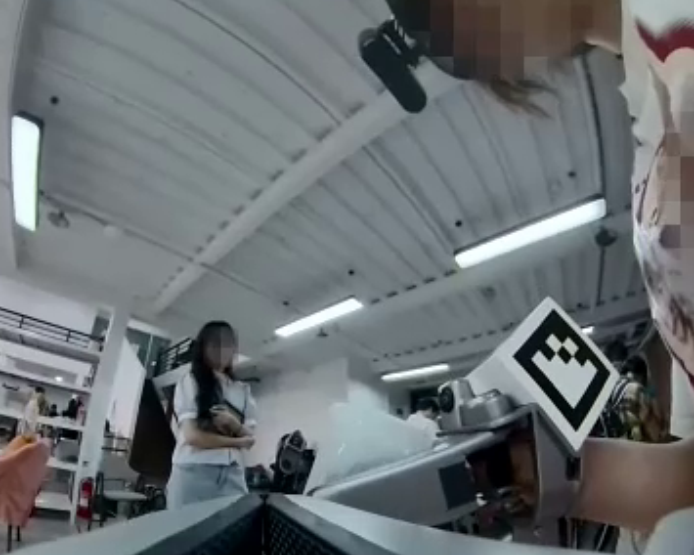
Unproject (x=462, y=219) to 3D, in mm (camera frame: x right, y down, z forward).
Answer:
(1017, -522, 2718)

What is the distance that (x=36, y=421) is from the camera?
60.96 inches

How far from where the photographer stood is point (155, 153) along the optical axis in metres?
1.86

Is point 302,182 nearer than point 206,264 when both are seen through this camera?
Yes

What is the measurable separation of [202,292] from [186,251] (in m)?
0.81

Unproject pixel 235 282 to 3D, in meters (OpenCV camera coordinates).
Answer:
(-1.203, 0.022, 3.100)

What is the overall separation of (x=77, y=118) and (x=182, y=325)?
3.20 meters

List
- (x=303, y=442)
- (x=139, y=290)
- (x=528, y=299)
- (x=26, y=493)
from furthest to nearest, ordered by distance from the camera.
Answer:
(x=303, y=442)
(x=528, y=299)
(x=139, y=290)
(x=26, y=493)

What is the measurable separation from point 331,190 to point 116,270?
268.5cm

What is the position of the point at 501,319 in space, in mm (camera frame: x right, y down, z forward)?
(2289, 529, 4340)

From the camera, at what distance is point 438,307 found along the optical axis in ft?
13.18

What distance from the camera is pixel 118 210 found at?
2194mm

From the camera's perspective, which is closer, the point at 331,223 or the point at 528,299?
the point at 331,223

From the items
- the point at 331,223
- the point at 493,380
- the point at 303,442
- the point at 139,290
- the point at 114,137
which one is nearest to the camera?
the point at 493,380

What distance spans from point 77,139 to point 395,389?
19.491 ft

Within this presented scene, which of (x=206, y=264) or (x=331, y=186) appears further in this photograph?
(x=206, y=264)

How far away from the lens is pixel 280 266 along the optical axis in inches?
123.91

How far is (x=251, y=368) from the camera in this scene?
17.002 feet

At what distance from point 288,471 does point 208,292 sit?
123.35 inches

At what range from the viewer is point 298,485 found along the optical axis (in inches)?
159.00

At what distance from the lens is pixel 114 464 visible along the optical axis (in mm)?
1934

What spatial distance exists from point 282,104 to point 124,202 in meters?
1.59

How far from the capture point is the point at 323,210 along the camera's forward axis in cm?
255.6
